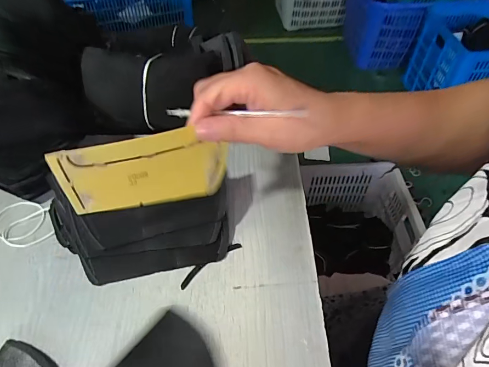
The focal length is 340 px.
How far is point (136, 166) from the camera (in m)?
0.291
